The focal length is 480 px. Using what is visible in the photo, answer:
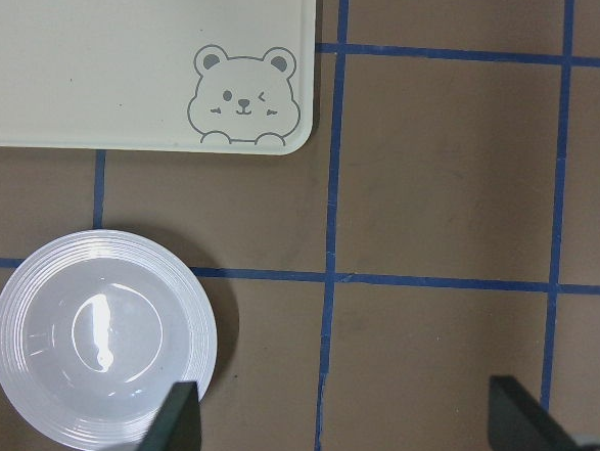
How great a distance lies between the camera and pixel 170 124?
0.49 m

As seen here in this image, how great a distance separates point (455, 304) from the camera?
0.51 metres

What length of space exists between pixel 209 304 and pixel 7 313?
0.20 m

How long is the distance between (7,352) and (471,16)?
1.916ft

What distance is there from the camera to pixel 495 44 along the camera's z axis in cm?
49.2

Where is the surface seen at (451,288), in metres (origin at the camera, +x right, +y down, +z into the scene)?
(0.161, 0.067, 0.505)

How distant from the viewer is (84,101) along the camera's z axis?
0.49m

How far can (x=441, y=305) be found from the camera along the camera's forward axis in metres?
0.51

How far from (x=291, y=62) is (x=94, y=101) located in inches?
8.20

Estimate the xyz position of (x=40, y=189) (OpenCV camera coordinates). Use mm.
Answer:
(-272, -38, 500)

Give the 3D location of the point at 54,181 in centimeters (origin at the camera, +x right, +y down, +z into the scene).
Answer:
(-25.7, -4.6, 49.9)

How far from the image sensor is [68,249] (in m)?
0.47

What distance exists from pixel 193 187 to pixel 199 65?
0.413ft

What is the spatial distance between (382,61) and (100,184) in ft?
1.05

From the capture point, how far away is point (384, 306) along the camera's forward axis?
506 millimetres

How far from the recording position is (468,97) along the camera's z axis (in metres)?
0.49

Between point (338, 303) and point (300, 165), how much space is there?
0.15 metres

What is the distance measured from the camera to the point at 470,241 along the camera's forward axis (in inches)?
19.77
